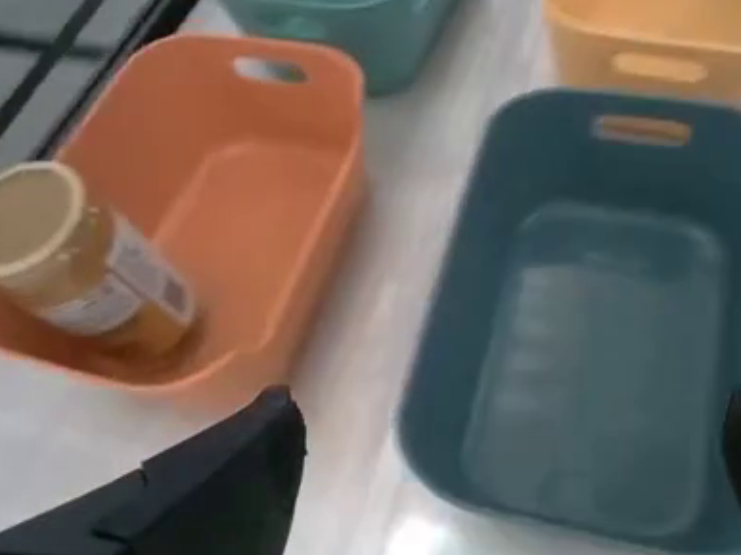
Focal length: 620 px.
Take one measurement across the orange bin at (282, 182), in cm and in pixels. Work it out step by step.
Real size ≈ 15.4 cm
Opposite edges: (59, 157), (336, 268)
Size in pixels = √((336 - 59)² + (268 - 157)²) = 298 px
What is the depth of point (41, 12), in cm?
189.3
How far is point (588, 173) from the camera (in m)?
0.334
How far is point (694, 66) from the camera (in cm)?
31.6
